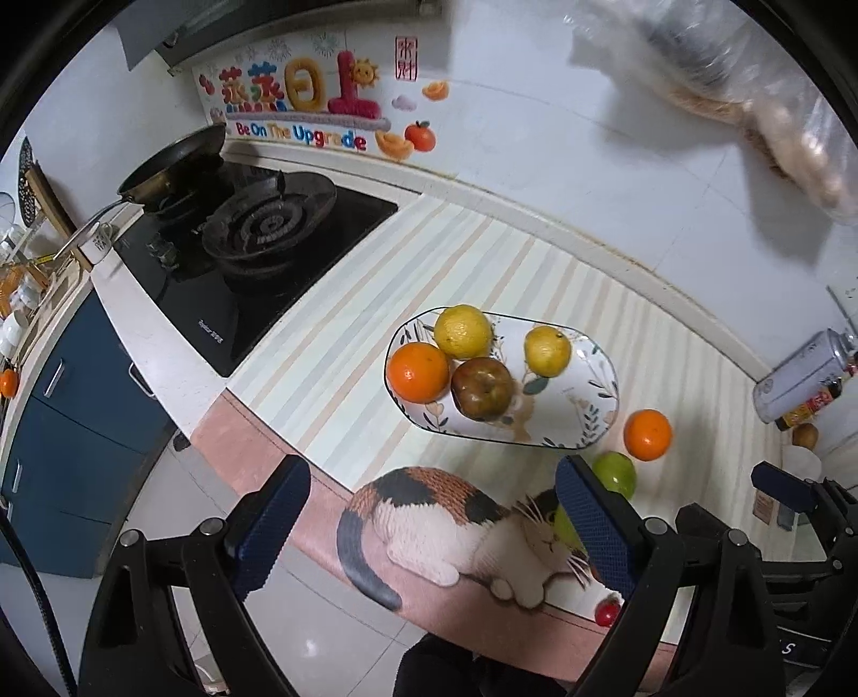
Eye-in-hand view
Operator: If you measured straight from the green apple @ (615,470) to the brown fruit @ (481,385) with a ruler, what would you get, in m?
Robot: 0.171 meters
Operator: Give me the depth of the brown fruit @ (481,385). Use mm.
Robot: 314 millimeters
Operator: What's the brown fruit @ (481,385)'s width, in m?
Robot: 0.062 meters
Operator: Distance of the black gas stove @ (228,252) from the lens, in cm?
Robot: 43.6 centimeters
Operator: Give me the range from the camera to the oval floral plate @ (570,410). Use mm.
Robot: 363 millimeters
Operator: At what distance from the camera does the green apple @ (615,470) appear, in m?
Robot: 0.293 meters
